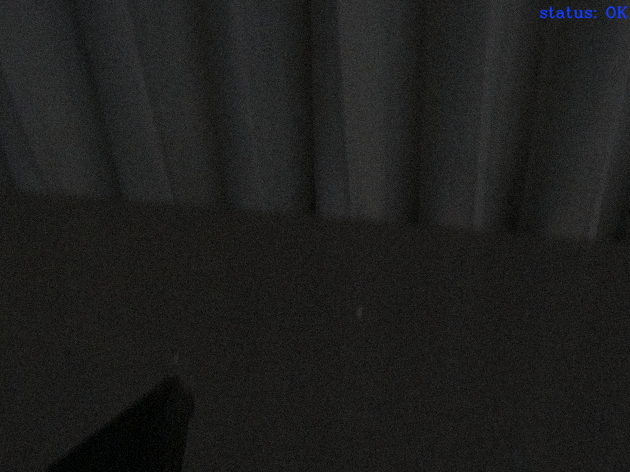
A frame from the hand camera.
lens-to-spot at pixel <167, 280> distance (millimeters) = 603
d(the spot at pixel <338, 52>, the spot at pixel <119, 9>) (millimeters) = 240
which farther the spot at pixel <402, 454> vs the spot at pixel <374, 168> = spot at pixel <374, 168>
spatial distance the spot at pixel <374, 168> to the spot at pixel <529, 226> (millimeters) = 201
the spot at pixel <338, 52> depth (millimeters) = 600
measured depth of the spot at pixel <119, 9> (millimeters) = 638
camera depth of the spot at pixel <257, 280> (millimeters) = 598
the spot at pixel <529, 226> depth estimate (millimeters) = 675
